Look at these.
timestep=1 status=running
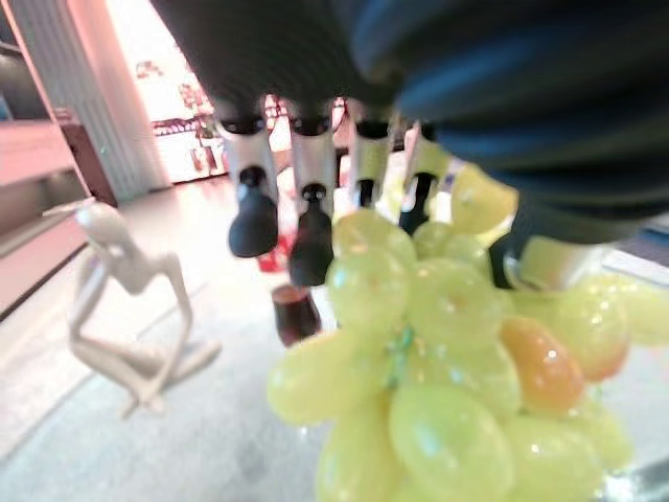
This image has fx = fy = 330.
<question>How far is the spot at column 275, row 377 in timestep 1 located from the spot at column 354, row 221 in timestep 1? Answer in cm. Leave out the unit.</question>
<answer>5.1</answer>
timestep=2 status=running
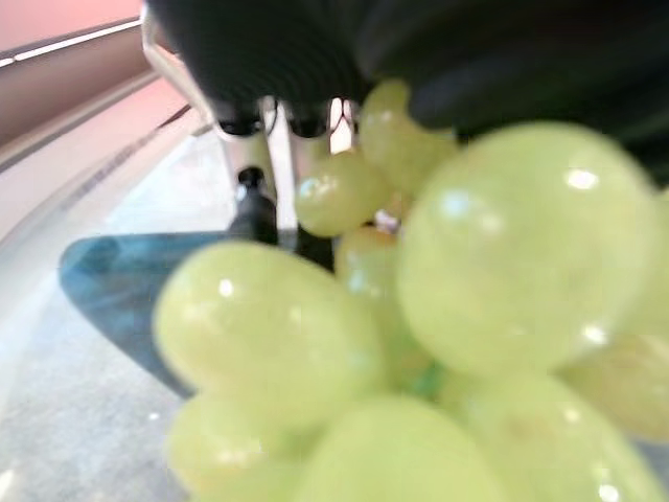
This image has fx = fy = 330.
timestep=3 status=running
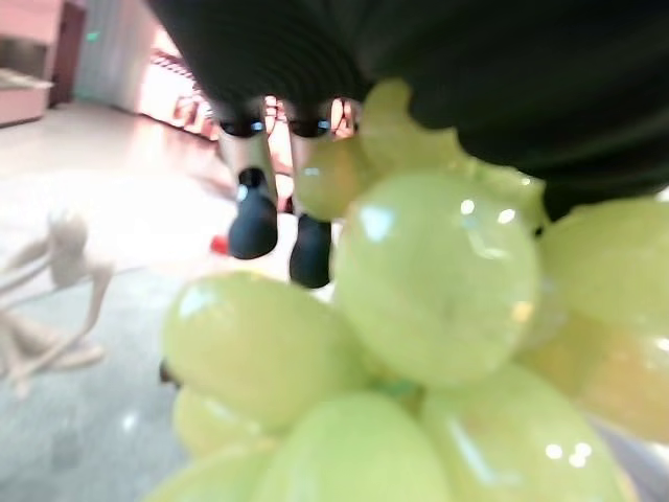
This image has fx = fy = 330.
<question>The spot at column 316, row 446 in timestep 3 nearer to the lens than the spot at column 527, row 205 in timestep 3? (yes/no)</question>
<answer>Yes</answer>
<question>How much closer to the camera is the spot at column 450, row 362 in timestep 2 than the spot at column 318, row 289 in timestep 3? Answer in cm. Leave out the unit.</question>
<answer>4.3</answer>
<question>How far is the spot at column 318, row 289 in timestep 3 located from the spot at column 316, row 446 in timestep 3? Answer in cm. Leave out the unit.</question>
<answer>5.6</answer>
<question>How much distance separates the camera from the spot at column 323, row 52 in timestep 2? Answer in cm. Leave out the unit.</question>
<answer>6.6</answer>
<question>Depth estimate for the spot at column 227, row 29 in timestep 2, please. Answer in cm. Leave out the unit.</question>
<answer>6.3</answer>
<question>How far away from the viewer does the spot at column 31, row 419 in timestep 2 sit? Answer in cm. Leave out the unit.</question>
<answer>14.4</answer>
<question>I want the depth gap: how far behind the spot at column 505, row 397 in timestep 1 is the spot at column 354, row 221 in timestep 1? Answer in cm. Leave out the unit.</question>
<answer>2.2</answer>
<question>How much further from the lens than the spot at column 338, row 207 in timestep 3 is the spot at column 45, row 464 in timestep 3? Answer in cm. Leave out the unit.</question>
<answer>22.8</answer>
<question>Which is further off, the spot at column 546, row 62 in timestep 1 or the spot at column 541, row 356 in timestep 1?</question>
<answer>spot at column 541, row 356 in timestep 1</answer>
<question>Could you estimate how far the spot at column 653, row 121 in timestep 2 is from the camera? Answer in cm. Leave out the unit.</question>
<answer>4.5</answer>
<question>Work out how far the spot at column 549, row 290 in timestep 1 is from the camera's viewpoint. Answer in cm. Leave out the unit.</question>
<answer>8.2</answer>
